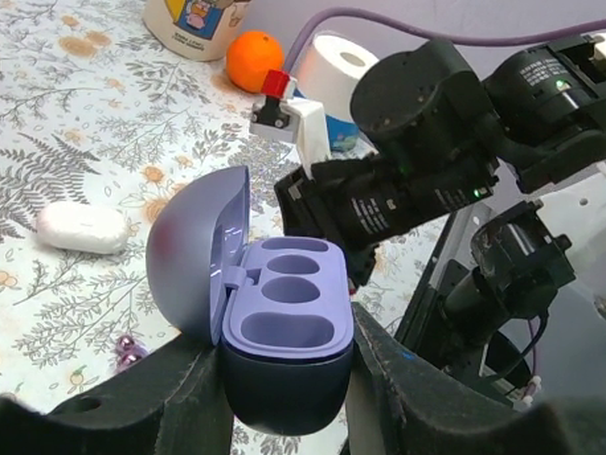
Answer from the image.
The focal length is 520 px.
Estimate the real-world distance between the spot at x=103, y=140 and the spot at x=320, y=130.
23.3 cm

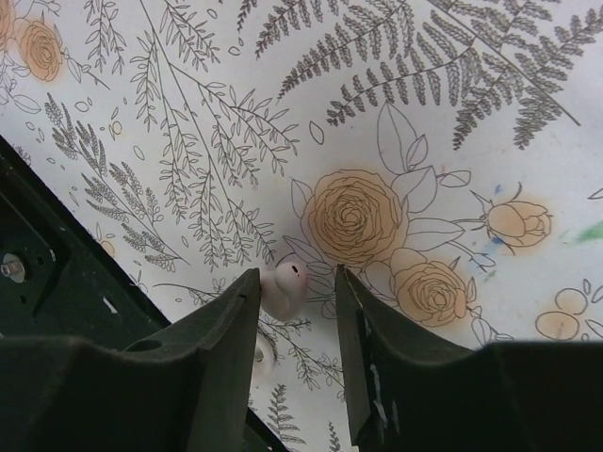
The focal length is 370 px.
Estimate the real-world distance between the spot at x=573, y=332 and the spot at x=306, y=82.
12.9 cm

